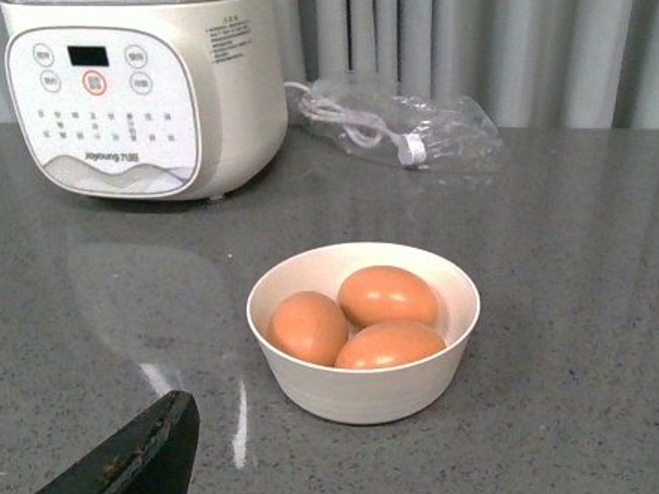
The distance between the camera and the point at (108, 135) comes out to 48 cm.
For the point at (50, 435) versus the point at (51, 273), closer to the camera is the point at (50, 435).
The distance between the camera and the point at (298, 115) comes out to 72 cm.
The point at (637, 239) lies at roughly 44 cm from the camera.
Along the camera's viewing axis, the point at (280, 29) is 69 cm out.
